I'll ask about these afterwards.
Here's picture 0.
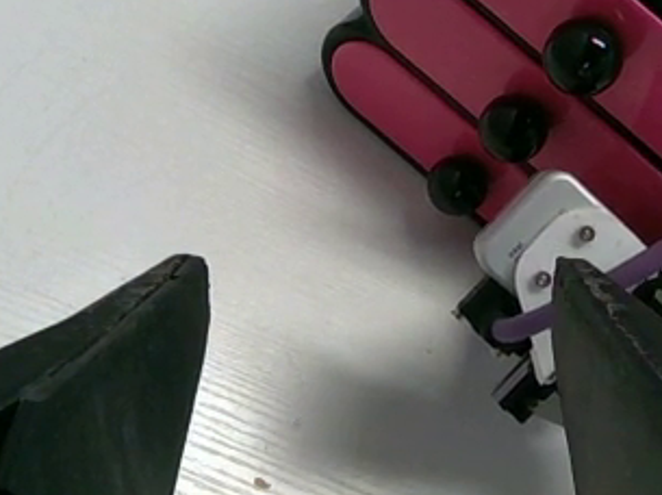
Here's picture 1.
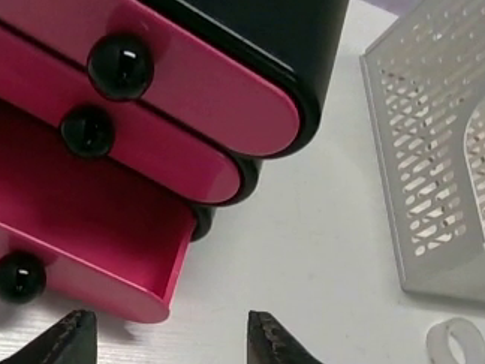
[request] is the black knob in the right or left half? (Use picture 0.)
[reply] Right.
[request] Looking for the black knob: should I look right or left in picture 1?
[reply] Left.
